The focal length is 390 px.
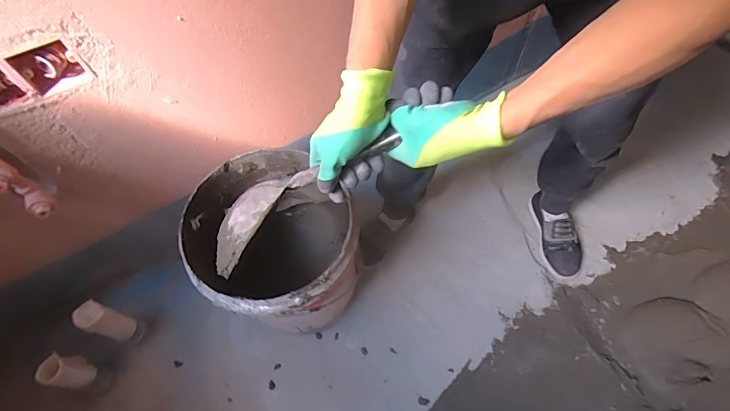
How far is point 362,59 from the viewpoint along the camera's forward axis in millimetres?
410

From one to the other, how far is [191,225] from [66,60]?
0.302 metres

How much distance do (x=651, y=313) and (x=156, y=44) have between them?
113.3 cm

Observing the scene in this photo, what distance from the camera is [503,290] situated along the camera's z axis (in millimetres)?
947

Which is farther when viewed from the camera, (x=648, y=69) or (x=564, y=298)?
(x=564, y=298)

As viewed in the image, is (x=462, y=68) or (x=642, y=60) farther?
(x=462, y=68)

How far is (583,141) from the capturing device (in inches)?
26.36

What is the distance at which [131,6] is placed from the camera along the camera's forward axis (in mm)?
544

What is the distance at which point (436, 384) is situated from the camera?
2.820 feet

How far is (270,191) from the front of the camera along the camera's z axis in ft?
1.581

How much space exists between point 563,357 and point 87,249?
109.3 centimetres

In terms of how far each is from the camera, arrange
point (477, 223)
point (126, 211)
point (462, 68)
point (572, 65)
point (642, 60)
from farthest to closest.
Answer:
point (477, 223) > point (126, 211) > point (462, 68) > point (572, 65) > point (642, 60)

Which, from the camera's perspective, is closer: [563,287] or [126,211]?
[126,211]

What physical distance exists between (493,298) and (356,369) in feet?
1.192

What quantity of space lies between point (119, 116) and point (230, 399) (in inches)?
24.06

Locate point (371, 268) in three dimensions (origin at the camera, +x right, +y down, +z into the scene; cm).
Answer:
(1.6, 15.5, 96.9)

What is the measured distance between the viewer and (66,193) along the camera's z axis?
724 millimetres

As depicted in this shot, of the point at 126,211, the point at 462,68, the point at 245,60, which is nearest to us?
the point at 462,68

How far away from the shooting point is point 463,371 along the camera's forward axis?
87.1cm

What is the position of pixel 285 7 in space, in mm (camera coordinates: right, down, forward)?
(-137, -342, 674)

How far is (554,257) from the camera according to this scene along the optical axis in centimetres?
96.5

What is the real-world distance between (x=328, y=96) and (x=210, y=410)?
0.719m

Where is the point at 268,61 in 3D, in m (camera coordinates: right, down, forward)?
(-0.181, -0.270, 0.733)
